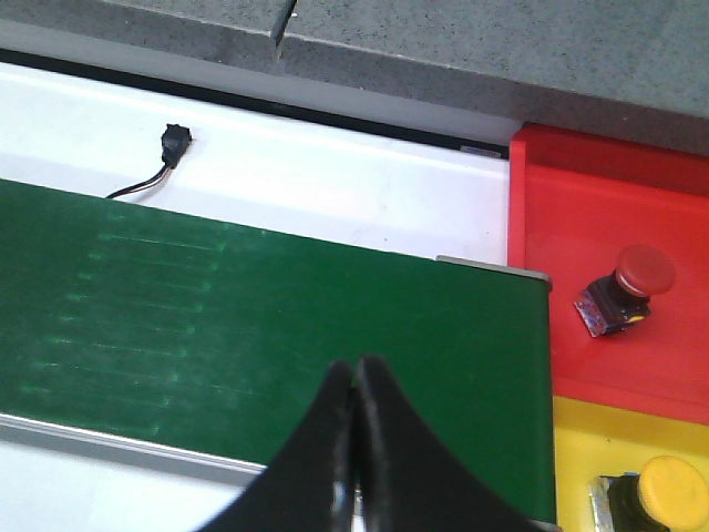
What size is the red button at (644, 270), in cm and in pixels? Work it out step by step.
Physical span ~ 3.7 cm
Edges: (616, 270), (674, 270)
Span in the image = 674 - 616 = 58 px
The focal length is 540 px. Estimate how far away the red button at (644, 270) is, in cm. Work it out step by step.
Depth = focal length * physical span / span in the image = 540 * 3.7 / 58 = 34.4 cm
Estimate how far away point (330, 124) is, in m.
0.529
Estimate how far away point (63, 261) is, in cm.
34.2
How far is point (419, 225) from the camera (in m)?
0.467
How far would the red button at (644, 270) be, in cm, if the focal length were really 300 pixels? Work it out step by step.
Depth = focal length * physical span / span in the image = 300 * 3.7 / 58 = 19.1 cm
